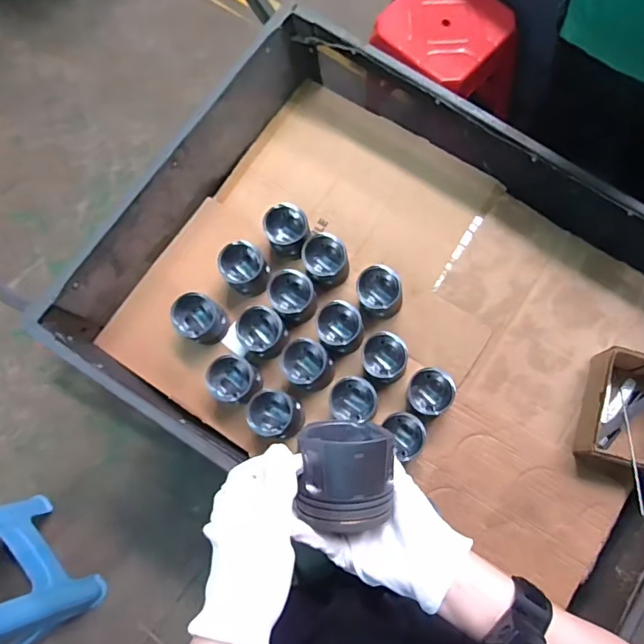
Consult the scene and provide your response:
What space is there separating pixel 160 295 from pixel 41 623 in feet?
2.829

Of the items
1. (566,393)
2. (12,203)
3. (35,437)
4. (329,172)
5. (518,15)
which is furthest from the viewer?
(12,203)

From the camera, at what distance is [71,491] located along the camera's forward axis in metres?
1.474

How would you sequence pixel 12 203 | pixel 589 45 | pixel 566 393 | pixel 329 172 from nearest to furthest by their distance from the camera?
pixel 589 45 → pixel 566 393 → pixel 329 172 → pixel 12 203

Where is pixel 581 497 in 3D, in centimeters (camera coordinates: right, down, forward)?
(48.3, 32.5, 78.9)

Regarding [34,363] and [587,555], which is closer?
[587,555]

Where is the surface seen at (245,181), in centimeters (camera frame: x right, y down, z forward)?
(-14.6, -28.3, 107.4)

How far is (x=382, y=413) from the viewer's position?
88.5 centimetres

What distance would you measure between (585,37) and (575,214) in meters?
0.721

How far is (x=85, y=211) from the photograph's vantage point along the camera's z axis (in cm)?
171.0

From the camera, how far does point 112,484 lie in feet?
4.943

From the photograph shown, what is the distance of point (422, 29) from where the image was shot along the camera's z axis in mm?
1225

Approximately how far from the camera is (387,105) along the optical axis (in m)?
1.400

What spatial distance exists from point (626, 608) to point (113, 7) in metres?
2.330

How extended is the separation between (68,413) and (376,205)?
3.818ft

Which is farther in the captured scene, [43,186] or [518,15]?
[43,186]

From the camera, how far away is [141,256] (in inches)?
39.72

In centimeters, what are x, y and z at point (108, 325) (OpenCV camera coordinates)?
(-41.4, 1.7, 104.7)

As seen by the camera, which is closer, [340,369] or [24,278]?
[340,369]

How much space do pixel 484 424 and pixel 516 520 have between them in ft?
0.602

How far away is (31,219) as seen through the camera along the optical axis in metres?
1.772

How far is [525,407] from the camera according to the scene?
2.821 feet

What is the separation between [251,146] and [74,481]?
109.1 centimetres
